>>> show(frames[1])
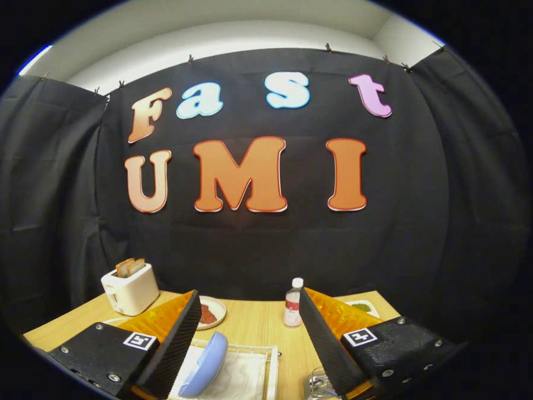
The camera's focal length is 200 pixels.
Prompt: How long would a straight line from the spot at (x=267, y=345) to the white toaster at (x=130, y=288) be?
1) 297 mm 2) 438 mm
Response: 2) 438 mm

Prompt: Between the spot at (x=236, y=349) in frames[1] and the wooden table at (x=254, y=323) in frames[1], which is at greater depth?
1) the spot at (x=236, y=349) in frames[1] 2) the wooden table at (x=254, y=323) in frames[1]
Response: 2) the wooden table at (x=254, y=323) in frames[1]

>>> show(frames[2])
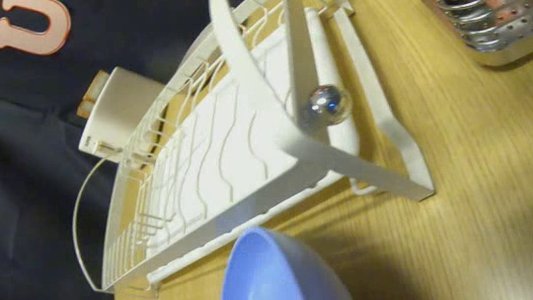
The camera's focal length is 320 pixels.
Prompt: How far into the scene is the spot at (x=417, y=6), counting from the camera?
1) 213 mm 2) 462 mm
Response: 1) 213 mm

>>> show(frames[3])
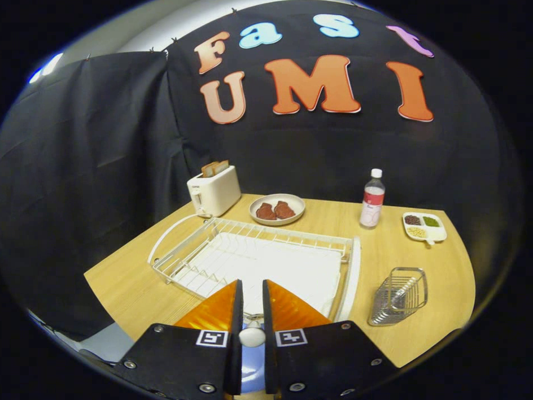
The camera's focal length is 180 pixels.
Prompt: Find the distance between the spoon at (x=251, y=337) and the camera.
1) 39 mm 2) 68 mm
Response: 2) 68 mm

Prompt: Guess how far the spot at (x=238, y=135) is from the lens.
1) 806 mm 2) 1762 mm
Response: 1) 806 mm

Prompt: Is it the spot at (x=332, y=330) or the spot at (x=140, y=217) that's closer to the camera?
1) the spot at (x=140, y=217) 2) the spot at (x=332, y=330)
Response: 2) the spot at (x=332, y=330)

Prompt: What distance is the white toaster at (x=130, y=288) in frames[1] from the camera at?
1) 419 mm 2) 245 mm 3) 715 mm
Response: 1) 419 mm

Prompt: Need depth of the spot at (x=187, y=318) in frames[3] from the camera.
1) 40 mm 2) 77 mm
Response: 2) 77 mm

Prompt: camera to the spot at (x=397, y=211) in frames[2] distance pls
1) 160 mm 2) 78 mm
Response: 1) 160 mm

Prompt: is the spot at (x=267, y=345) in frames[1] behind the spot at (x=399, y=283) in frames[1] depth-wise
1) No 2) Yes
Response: 1) No

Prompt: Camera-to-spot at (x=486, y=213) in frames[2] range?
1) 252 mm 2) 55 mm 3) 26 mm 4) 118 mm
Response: 4) 118 mm

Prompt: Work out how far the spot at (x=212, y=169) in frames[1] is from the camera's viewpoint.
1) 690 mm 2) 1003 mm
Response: 1) 690 mm

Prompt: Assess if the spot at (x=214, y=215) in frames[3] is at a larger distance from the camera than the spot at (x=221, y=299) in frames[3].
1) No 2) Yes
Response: 2) Yes

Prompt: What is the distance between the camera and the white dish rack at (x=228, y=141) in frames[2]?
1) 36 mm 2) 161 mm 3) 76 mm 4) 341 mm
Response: 4) 341 mm

